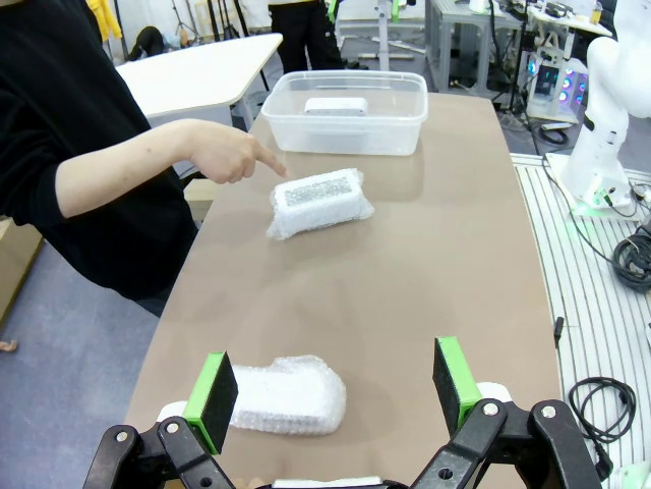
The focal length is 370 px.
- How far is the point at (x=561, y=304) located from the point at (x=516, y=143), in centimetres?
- 184.4 cm.
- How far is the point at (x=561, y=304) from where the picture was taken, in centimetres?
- 62.7 cm.
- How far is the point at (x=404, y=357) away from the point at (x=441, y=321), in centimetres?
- 7.7 cm.
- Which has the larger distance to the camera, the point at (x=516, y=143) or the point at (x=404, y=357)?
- The point at (x=516, y=143).
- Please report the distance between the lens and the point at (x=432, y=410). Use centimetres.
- 42.2 cm.
